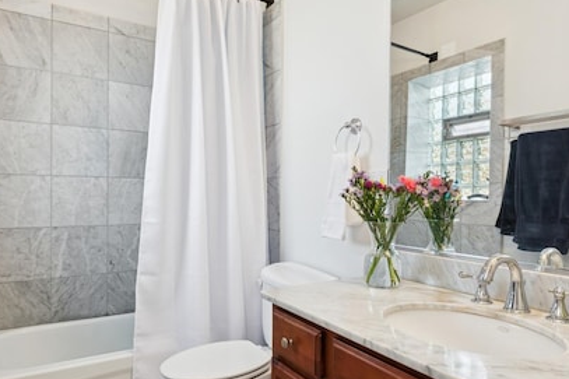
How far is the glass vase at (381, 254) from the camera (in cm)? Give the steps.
Opposite edges: (383, 221), (383, 288)
Actual span ≈ 22.7 cm
Span in the image = 288 - 221 = 67 px
Focal length ≈ 400 px
Depth = focal length * actual span / span in the image = 400 * 22.7 / 67 = 135.5 cm
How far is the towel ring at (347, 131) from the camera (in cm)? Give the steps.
Opposite edges: (354, 117), (354, 154)
Actual span ≈ 15.9 cm
Span in the image = 154 - 117 = 37 px
Depth = focal length * actual span / span in the image = 400 * 15.9 / 37 = 171.9 cm
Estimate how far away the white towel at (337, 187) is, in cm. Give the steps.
Opposite edges: (346, 152), (340, 239)
Actual span ≈ 36.9 cm
Span in the image = sqrt((346 - 340)^2 + (239 - 152)^2) = 87 px
Depth = focal length * actual span / span in the image = 400 * 36.9 / 87 = 169.7 cm
